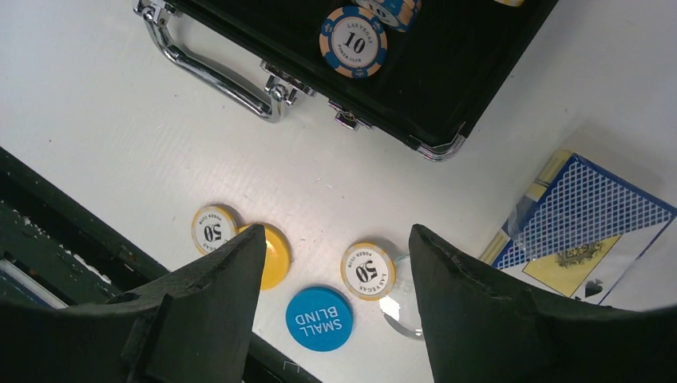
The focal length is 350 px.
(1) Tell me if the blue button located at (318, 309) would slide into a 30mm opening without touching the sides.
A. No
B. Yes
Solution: A.
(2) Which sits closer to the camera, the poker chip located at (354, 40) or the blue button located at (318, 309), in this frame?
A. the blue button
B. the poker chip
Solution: B.
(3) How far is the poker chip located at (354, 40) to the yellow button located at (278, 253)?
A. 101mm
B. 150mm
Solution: B.
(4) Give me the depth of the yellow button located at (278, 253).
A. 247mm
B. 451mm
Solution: A.
